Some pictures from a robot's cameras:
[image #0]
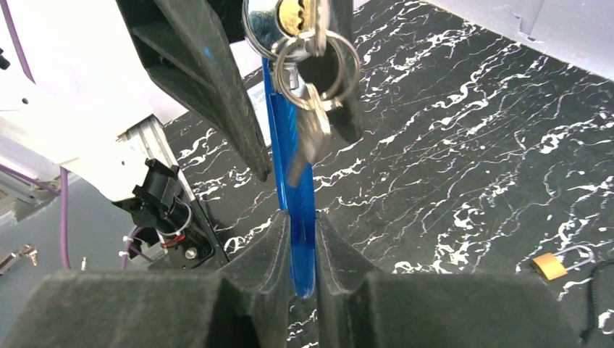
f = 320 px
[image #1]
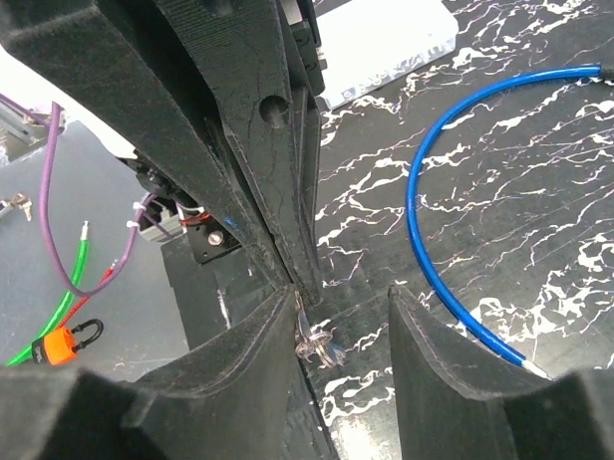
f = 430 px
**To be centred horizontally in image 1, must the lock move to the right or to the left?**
right

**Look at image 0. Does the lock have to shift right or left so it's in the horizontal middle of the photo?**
left

